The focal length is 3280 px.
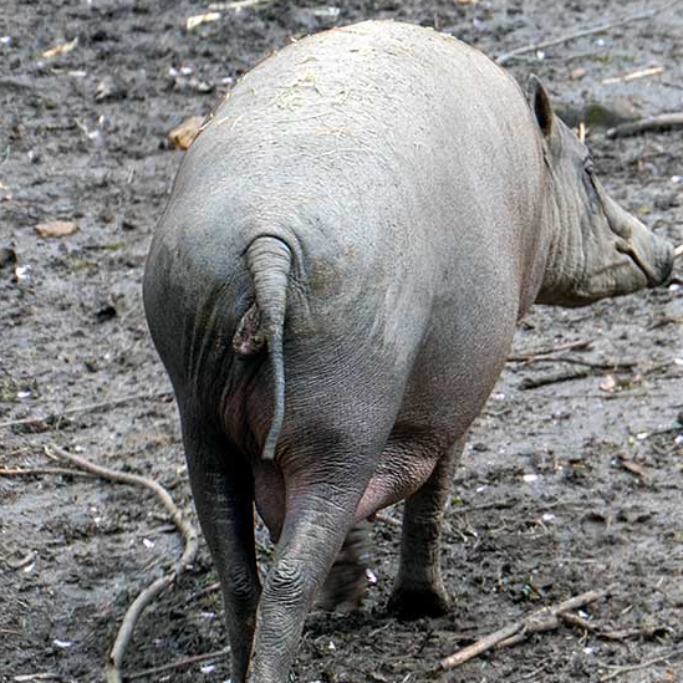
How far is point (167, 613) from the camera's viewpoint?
11.6 meters

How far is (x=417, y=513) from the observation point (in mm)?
11044

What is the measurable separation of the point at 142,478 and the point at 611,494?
199 centimetres

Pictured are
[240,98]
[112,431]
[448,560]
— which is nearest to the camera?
[240,98]

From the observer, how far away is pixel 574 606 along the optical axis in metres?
11.3

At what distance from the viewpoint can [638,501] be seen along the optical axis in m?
12.7

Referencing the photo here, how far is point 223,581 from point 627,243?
408 cm

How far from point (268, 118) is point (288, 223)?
82 centimetres

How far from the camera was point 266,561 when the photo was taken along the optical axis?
39.6 feet

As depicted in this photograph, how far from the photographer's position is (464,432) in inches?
406

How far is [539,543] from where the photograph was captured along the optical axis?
40.1 feet

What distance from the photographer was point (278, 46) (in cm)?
2035

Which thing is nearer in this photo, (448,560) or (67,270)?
(448,560)

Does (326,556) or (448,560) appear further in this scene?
(448,560)

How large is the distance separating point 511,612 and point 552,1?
10.5 m

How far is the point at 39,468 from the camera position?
13.8 metres

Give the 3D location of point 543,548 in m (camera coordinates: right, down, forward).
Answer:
(0.75, 0.77, 12.17)

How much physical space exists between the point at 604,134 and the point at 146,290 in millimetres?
10010

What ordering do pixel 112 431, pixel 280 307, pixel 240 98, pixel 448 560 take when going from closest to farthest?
1. pixel 280 307
2. pixel 240 98
3. pixel 448 560
4. pixel 112 431

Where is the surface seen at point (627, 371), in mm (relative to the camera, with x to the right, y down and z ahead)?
(1280, 134, 14695)

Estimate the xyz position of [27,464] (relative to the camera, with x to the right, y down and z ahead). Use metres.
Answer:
(-1.33, 0.52, 13.96)

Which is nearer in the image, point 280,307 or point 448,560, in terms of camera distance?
point 280,307

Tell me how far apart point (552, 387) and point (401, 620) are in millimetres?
3472
